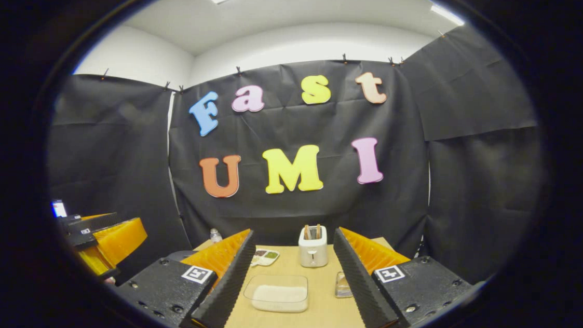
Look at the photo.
- the little sectioned white dish at 265,257 to the spot at 301,211 straight line: 380 millimetres
- greater camera distance (the little sectioned white dish at 265,257, the spot at 228,74): the spot at 228,74
- depth reading for the spot at 419,207: 824 millimetres
- the spot at 307,231 distance to camera: 705 millimetres
